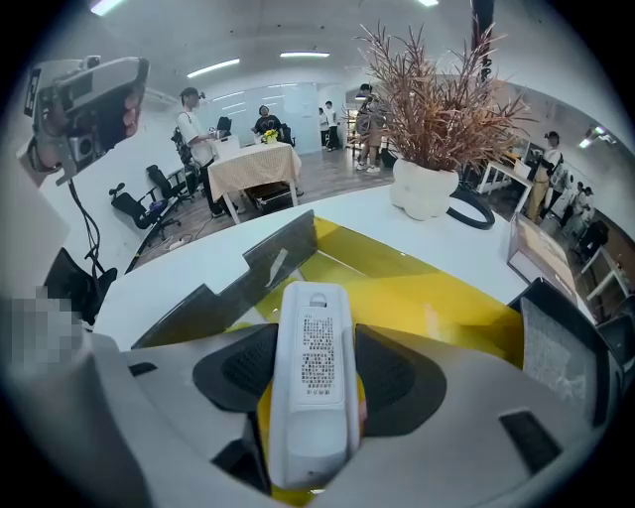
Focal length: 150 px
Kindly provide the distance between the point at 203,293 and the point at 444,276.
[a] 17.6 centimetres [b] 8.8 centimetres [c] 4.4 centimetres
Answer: a
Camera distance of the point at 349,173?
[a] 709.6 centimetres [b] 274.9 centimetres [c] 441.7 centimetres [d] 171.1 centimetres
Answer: b
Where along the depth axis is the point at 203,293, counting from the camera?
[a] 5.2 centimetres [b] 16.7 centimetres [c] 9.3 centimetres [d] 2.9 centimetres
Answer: c
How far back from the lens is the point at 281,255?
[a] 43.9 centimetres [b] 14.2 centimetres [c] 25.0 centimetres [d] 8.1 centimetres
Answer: b
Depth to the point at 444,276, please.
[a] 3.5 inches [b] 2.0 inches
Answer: a
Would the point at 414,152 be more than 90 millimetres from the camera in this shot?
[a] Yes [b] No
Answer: a
